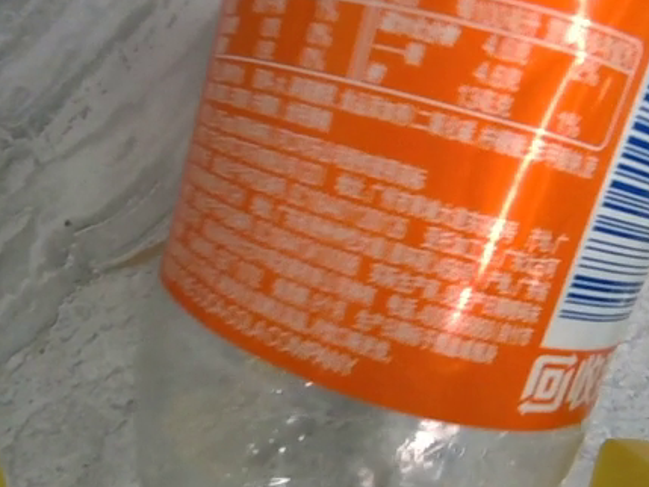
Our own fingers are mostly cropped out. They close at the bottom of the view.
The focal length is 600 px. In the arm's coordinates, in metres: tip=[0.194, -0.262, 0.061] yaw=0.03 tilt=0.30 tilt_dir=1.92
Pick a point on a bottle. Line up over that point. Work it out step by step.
Bottle: pixel (377, 56)
Where the gripper would land: (313, 366)
Error right in the image ≈ 0.012 m
Error up in the image ≈ 0.062 m
Image right, in the arm's axes = (cos(yaw), sin(yaw)) = (cos(0.03), sin(0.03)) = (1.000, 0.030)
Image up, in the arm's axes = (-sin(yaw), cos(yaw)) = (-0.030, 1.000)
Move = error right · image right + error up · image up = 0.012 · (1.000, 0.030) + 0.062 · (-0.030, 1.000) = (0.010, 0.062) m
New position = tip + move = (0.194, -0.262) + (0.010, 0.062) = (0.204, -0.200) m
Distance to move = √(0.010² + 0.062²) = 0.063 m
Lined up before the move (within 0.02 m)? 0.063 ≥ 0.02, so no
